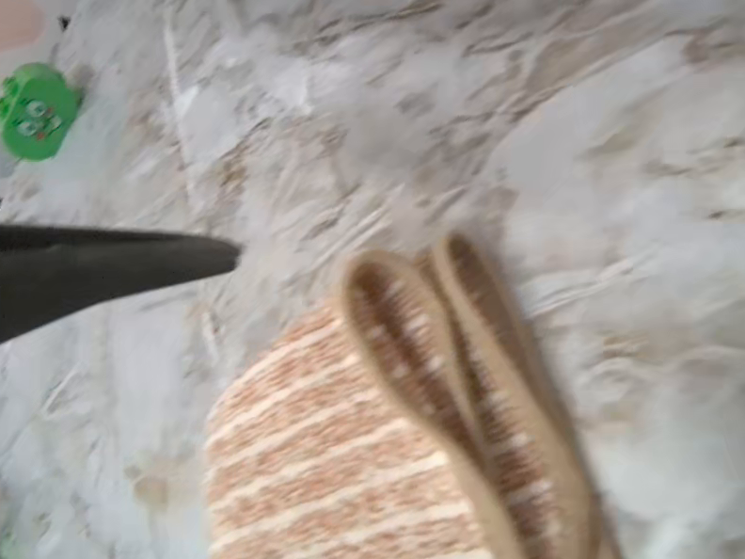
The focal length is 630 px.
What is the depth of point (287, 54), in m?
0.316
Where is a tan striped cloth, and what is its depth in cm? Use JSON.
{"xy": [399, 489], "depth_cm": 17.8}
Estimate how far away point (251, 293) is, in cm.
28.5
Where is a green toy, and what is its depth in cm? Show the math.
Location: (35, 105)
Edges: (11, 152), (55, 69)
Size in pixels = sqrt((55 - 11)**2 + (152 - 69)**2) = 94 px
Physical size ~ 6.5 cm
Distance from the camera = focal length * physical size / size in pixels = 630 * 6.5 / 94 = 43.6 cm
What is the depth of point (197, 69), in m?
0.371
